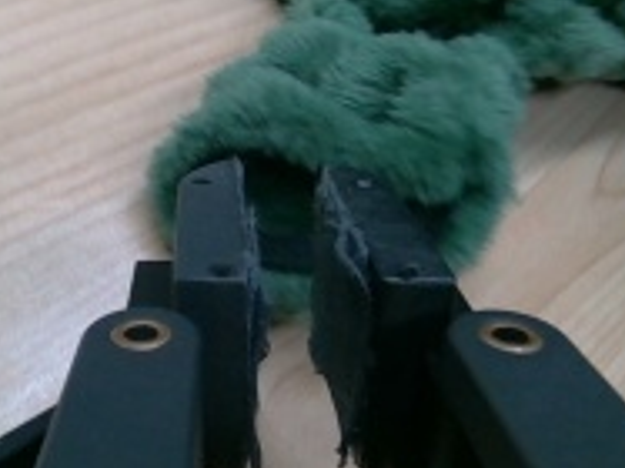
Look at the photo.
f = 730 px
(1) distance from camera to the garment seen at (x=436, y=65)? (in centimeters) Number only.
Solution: 14.5
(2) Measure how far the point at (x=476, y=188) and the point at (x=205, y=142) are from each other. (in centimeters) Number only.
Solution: 4.7
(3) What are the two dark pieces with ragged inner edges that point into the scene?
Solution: They are the fingers of a gripper.
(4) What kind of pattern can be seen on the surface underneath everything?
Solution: It has a light wood-grain pattern with soft streaks.
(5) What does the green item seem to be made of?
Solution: It seems to be made of a soft, fluffy fleece or plush fabric.
